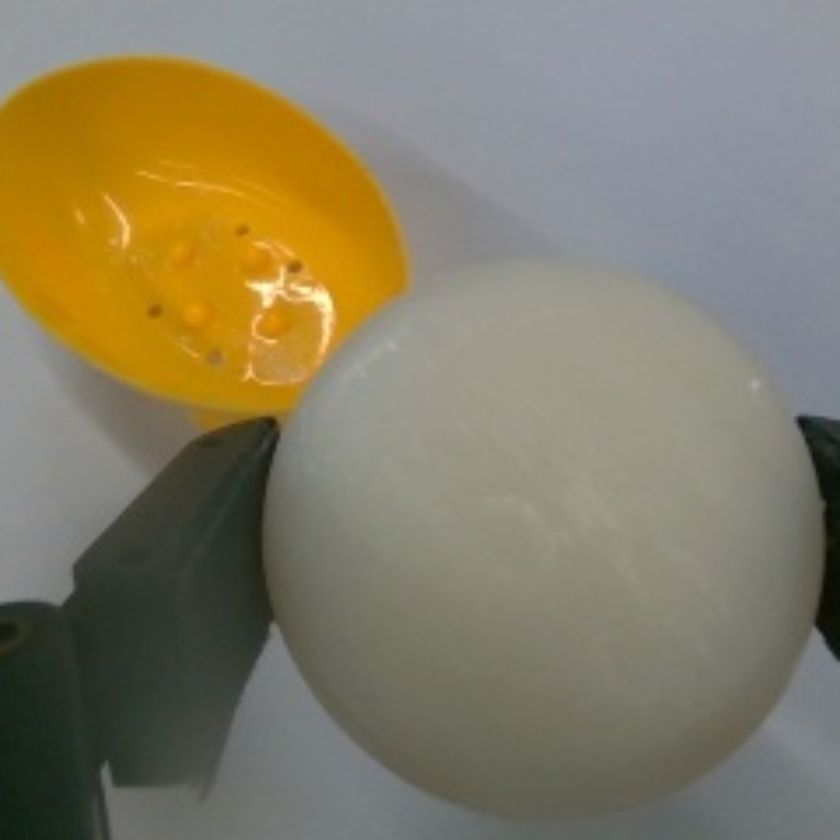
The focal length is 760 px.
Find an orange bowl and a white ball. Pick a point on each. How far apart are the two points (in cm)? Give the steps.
Orange bowl: pixel (187, 239), depth ≈ 20.4 cm
White ball: pixel (540, 533), depth ≈ 7.6 cm
Difference in the image plane ≈ 10.2 cm
Depth difference = 20.4 - 7.6 = 12.8 cm
Total distance = sqrt(difference in the image plane^2 + depth difference^2) = sqrt(10.2^2 + 12.8^2) = 16.4 cm
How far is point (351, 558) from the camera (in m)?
0.08
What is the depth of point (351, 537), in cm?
7.8
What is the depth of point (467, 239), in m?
0.23
